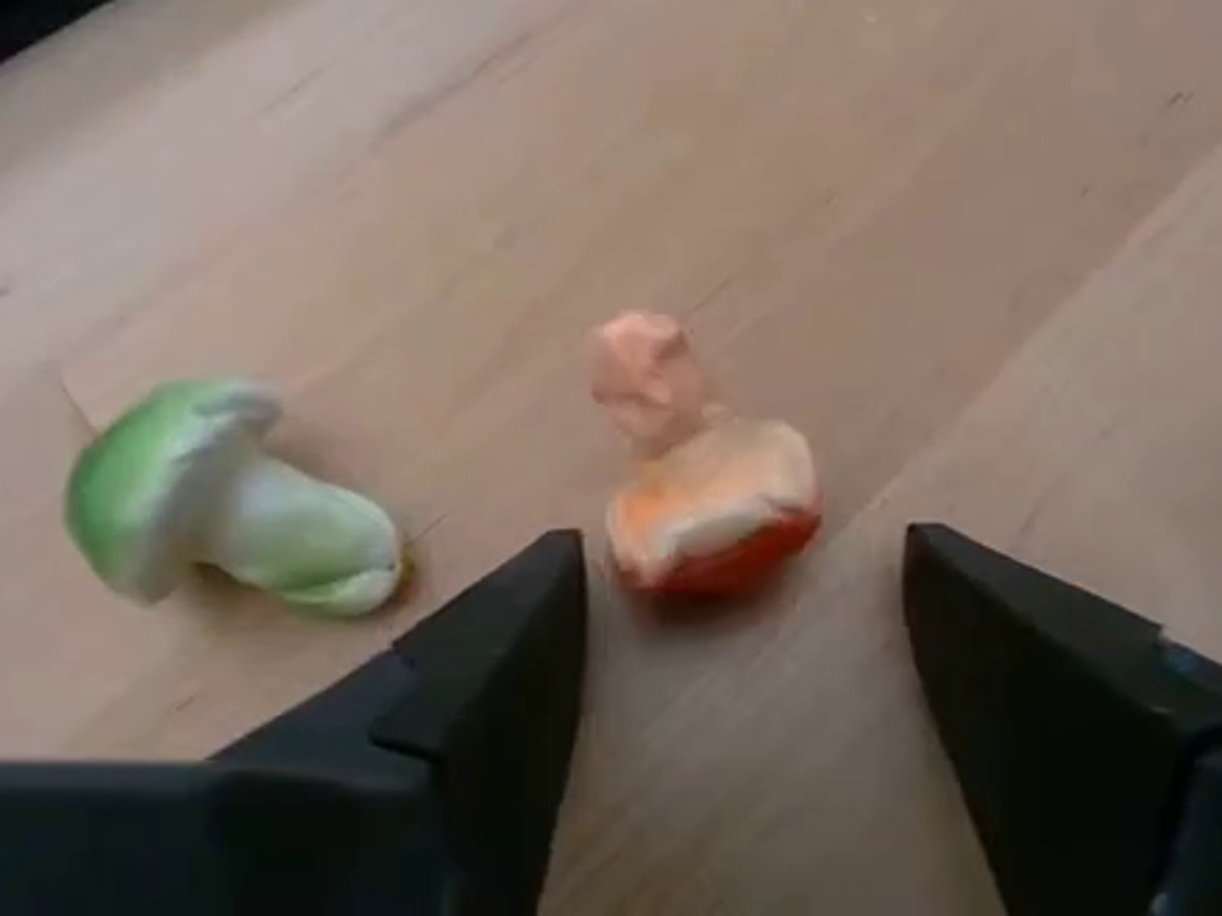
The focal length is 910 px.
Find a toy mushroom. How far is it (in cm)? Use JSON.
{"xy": [182, 496], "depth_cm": 9.0}
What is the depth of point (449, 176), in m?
0.136
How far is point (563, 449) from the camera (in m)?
0.116
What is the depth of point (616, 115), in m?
0.139
